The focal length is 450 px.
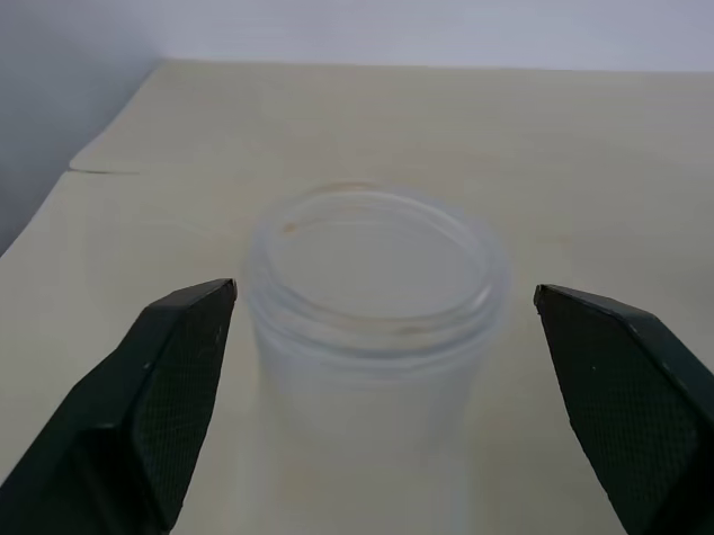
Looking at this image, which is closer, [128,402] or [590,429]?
[128,402]

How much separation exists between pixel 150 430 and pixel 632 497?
0.072 meters

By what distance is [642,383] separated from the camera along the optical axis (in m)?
0.066

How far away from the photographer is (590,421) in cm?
7.8

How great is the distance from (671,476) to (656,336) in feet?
0.066

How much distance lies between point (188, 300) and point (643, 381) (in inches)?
2.93

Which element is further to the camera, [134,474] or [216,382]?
[216,382]

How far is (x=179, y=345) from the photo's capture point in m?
0.070

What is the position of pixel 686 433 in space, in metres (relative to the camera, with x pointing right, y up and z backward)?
(0.044, -0.022, -0.058)

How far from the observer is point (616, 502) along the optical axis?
7.0 cm

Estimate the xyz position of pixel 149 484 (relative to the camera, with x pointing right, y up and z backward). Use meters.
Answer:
(-0.029, -0.030, -0.060)

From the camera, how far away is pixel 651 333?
0.225 ft

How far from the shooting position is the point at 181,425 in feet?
0.231

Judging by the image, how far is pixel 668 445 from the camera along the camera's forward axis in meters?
0.061

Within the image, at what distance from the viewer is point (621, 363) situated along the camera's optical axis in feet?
0.231

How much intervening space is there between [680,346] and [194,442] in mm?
80

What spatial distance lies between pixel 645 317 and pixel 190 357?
75mm

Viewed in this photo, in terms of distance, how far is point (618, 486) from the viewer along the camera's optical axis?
7.0 centimetres

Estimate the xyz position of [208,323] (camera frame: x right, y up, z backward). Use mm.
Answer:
(-28, -11, -84)
